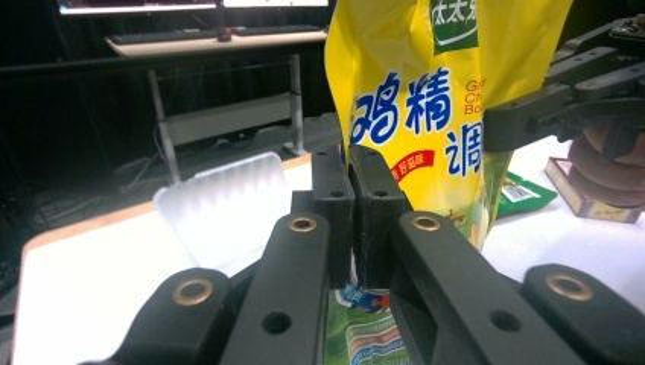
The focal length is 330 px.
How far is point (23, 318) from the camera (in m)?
0.270
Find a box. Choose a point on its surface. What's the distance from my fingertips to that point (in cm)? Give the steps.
Where the fingertips would meet: at (337, 168), depth ≈ 10.8 cm
Box: at (587, 209), depth ≈ 38.3 cm
Ahead = object depth − fingertip depth = 38.3 − 10.8 = 27.5 cm
Right of the fingertips ≈ 30.5 cm
Down from the fingertips ≈ 3.5 cm
Straight-line distance = √(ahead² + right² + down²) = √(27.5² + 30.5² + 3.5²) = 41.2 cm
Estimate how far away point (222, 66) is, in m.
1.901
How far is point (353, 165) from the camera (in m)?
0.105
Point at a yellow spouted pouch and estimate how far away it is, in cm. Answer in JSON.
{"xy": [431, 60], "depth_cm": 12.8}
